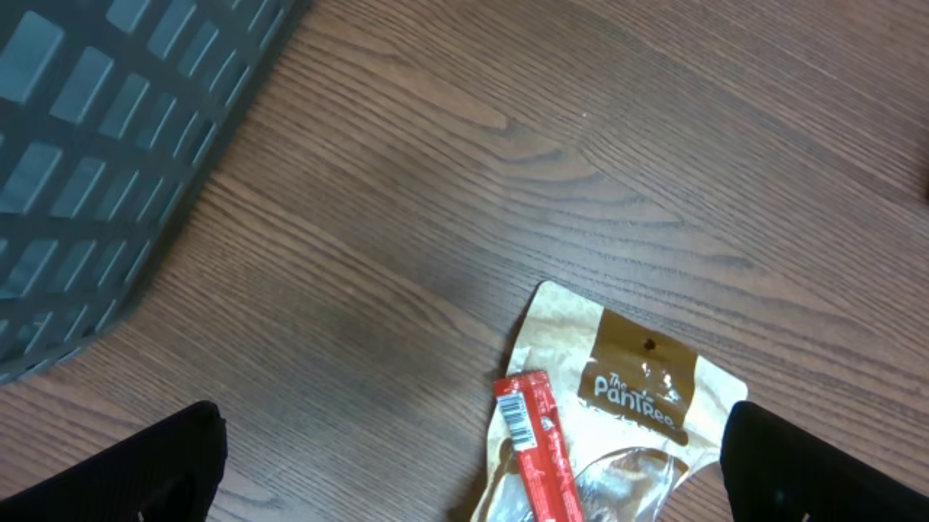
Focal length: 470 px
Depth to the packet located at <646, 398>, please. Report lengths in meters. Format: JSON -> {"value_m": 0.287}
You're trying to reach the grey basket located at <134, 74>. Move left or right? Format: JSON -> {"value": "left"}
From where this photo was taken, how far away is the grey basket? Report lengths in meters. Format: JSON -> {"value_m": 0.174}
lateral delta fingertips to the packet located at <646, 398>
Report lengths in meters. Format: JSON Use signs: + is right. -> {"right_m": 0.111}
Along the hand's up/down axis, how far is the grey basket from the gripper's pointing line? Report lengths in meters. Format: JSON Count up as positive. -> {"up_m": 0.058}
